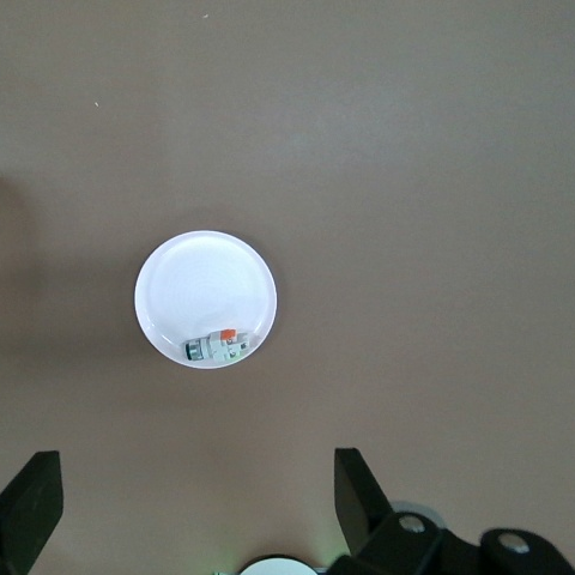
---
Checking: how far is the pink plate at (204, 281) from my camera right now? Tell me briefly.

It's about 60.4 cm away.

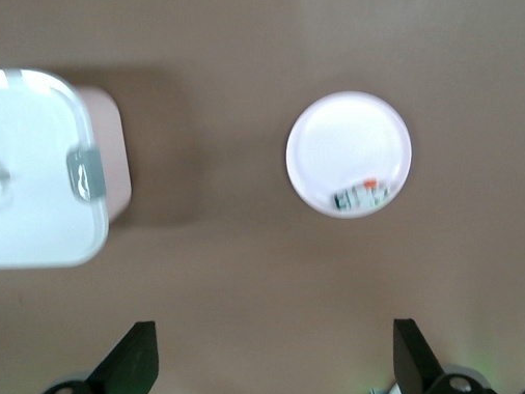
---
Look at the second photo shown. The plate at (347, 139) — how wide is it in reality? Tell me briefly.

About 18.7 cm, judging by the image.

